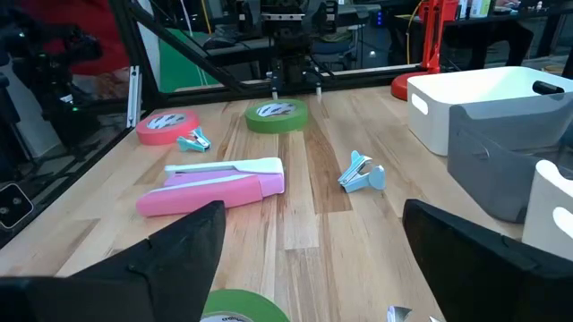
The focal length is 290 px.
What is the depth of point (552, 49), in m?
3.224
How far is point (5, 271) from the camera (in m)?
0.301
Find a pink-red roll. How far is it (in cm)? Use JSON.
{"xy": [170, 124], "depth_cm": 55.8}
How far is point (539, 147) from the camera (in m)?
0.395
